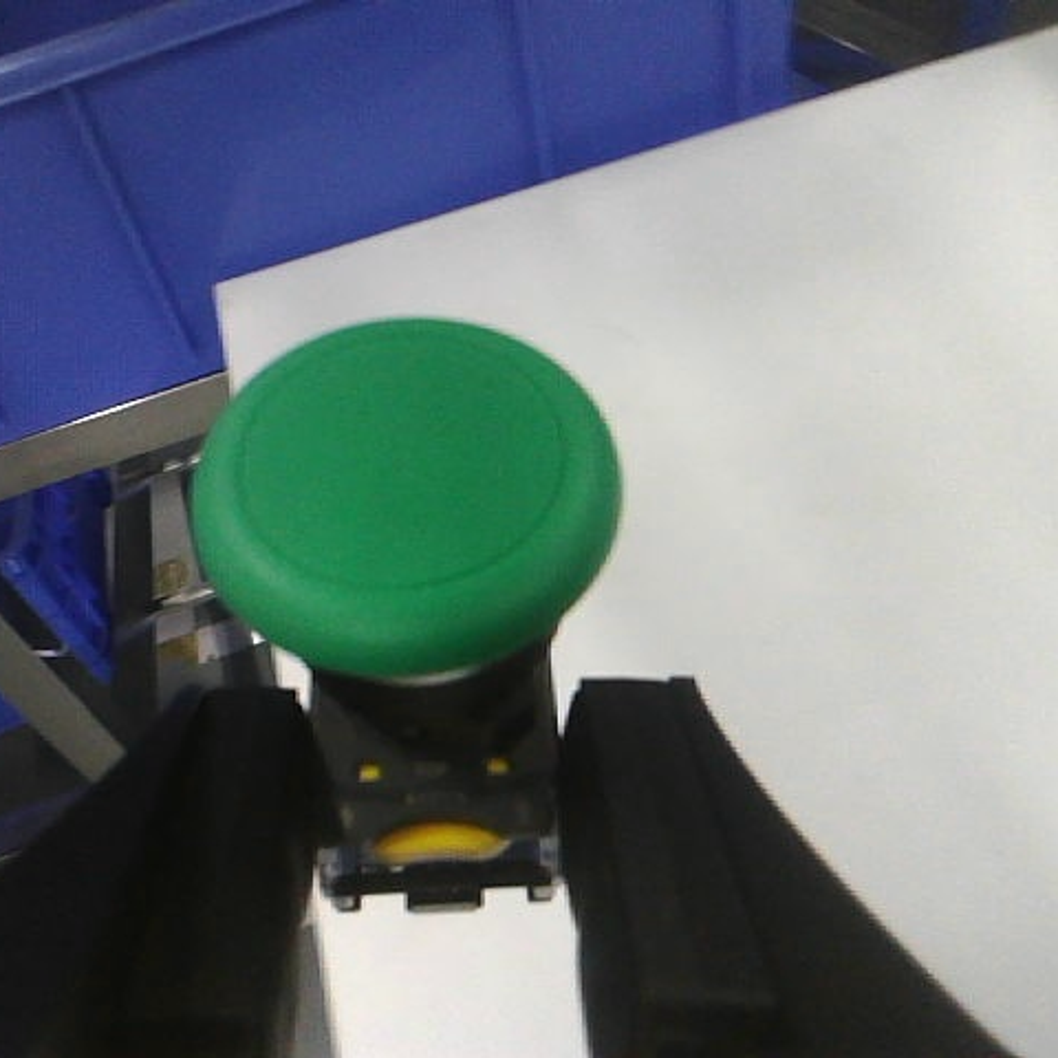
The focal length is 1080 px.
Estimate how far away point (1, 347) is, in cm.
51.0
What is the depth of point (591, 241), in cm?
47.5
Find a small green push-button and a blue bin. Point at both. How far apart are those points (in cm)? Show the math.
Small green push-button: pixel (406, 486), depth ≈ 9.2 cm
Blue bin: pixel (38, 181), depth ≈ 46.4 cm
Gap across the image ≈ 21.0 cm
Depth gap = 46.4 - 9.2 = 37.2 cm
Straight-line distance = sqrt(gap across the image^2 + depth gap^2) = sqrt(21.0^2 + 37.2^2) = 42.7 cm
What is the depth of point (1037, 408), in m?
0.376
